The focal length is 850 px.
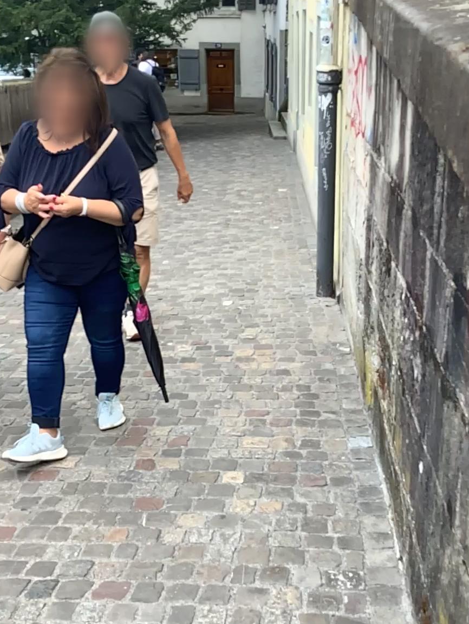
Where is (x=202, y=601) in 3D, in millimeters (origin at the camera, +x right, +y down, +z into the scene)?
(-88, 805, 2339)

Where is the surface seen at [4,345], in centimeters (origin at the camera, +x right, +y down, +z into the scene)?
(-117, 17, 436)

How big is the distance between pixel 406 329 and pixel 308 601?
852 millimetres

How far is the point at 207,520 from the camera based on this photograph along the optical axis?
277 centimetres

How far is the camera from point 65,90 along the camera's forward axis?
301 centimetres

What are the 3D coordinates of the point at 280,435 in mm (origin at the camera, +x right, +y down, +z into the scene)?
(183, 494, 3399)

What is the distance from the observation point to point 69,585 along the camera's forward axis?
244 centimetres

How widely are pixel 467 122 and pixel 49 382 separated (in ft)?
7.44

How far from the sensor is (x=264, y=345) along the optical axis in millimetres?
4475

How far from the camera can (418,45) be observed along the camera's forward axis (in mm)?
1820

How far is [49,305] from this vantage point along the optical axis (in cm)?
321

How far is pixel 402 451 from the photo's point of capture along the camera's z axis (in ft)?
8.71

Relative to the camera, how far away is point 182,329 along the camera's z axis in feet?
15.5

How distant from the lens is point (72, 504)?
2.92 m
